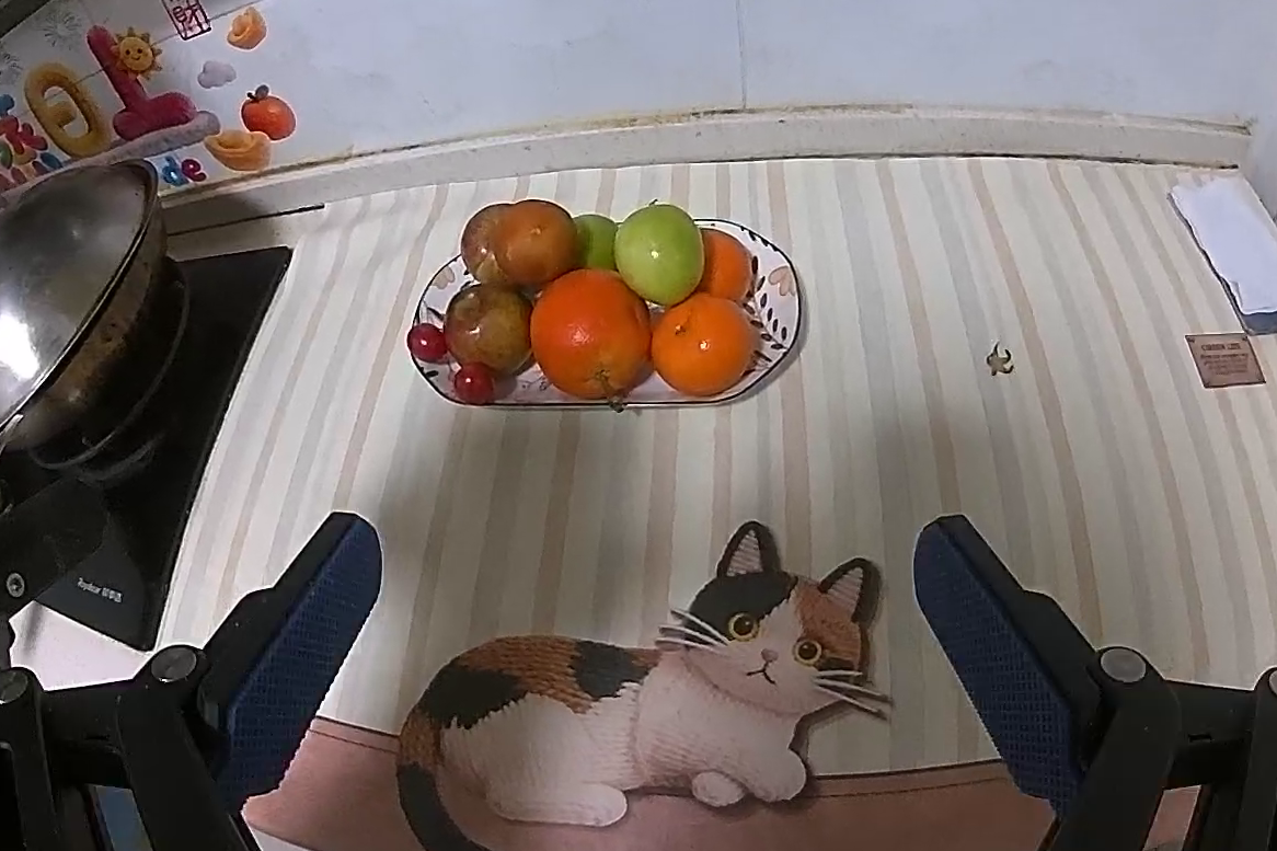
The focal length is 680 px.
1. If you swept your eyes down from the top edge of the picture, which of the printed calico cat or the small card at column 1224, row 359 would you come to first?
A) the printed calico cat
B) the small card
B
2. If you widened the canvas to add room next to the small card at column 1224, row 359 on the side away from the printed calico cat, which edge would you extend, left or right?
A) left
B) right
B
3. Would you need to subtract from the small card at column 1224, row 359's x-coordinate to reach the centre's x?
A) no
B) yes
B
